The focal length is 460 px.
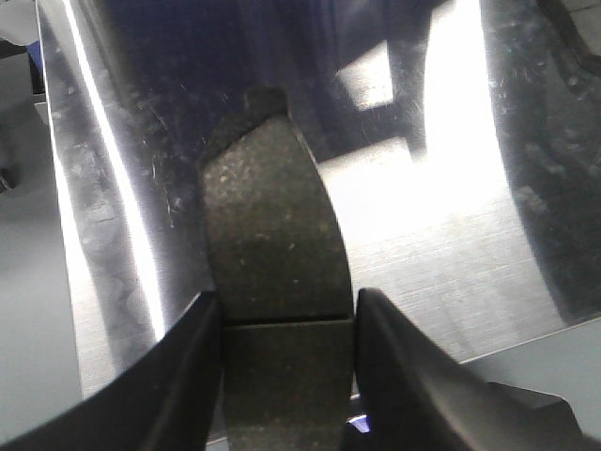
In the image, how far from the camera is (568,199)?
0.34 metres

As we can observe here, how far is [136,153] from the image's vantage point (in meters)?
0.34

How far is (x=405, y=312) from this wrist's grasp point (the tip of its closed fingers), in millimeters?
202

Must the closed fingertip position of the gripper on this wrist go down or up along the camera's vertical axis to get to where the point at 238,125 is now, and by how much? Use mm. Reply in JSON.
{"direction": "up", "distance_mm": 50}

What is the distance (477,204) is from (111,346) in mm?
266

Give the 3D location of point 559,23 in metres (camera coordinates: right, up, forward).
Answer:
(0.228, 0.154, 0.395)

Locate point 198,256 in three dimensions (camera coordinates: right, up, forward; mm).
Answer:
(-63, -35, 315)

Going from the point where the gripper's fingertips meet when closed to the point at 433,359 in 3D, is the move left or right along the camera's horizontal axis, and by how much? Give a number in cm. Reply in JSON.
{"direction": "right", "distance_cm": 2.6}

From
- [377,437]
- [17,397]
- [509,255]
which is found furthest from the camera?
[17,397]

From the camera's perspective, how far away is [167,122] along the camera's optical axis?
355 mm

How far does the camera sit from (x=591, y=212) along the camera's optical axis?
1.092 ft

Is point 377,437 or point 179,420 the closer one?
point 179,420

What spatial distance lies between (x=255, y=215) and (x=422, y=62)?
317mm

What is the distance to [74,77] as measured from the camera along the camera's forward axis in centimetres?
36.9

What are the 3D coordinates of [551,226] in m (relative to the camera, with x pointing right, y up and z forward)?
(0.183, -0.016, 0.328)

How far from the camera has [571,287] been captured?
31.2cm

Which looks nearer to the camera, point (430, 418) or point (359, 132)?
point (430, 418)

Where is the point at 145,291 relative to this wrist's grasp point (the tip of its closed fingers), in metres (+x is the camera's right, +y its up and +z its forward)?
(-0.096, -0.028, 0.185)

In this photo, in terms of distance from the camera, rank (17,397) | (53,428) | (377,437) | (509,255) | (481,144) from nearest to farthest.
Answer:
(53,428) < (377,437) < (509,255) < (481,144) < (17,397)

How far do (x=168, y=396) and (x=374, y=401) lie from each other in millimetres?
50

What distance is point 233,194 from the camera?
110mm

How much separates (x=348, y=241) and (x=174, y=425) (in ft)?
0.85

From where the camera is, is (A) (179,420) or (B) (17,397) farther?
(B) (17,397)

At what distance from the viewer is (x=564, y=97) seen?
1.215ft

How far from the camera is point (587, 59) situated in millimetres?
379

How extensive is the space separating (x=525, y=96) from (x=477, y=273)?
0.512 feet

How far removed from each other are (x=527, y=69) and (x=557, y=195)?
0.367 ft
